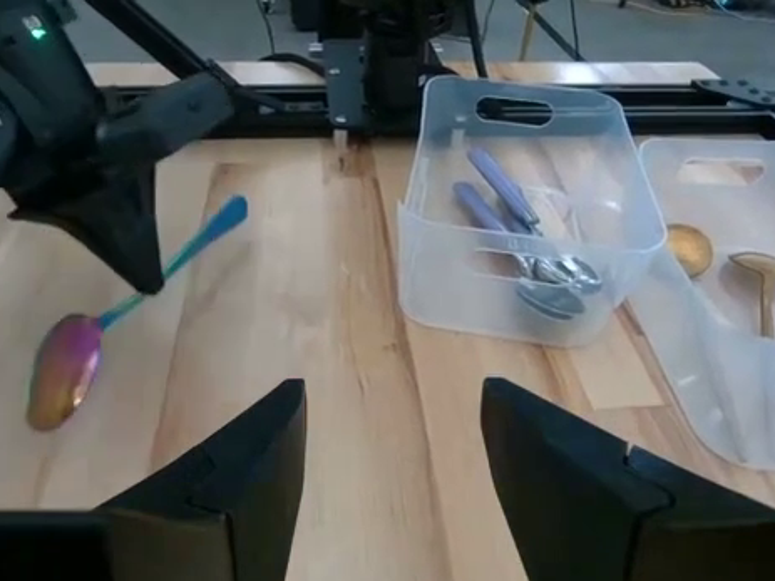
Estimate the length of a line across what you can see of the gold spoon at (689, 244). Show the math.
Real span ≈ 3.7 cm
Edges: (676, 225), (706, 269)
Span in the image = √((706 − 676)² + (269 − 225)²) = 53 px
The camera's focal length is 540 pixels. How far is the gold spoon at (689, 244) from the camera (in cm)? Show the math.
Distance = focal length × real span / span in the image = 540 × 3.7 / 53 = 37.7 cm
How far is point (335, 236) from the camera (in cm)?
39.8
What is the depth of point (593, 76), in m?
0.613
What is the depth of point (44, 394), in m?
0.285
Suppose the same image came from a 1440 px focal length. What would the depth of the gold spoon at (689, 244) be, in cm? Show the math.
Distance = focal length × real span / span in the image = 1440 × 3.7 / 53 = 100.5 cm
